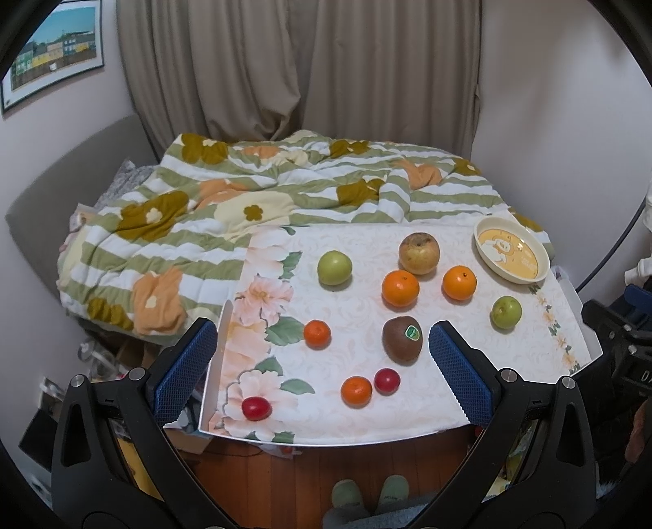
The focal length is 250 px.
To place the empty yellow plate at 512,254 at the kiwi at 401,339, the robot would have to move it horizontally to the left in the image.
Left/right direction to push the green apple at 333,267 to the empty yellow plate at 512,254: right.
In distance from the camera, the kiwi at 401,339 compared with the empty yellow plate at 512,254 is closer.
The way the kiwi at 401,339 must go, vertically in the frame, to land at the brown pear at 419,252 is up.
